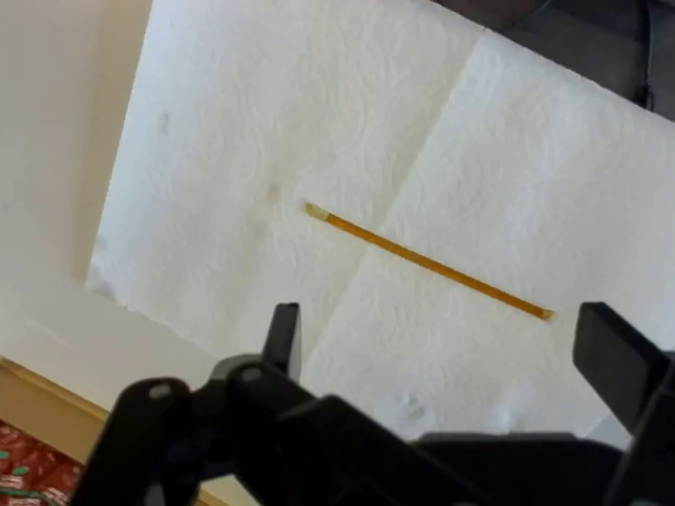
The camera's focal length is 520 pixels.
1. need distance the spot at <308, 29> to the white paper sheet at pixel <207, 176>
0.11 meters
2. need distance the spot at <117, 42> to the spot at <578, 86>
0.28 meters
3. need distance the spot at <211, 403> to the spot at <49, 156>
0.34 meters
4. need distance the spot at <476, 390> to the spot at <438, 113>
0.18 meters
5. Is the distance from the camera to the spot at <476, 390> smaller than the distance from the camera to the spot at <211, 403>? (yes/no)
no
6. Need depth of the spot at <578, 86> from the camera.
0.26 meters
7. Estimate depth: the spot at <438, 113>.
0.29 meters
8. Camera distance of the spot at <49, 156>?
0.38 meters
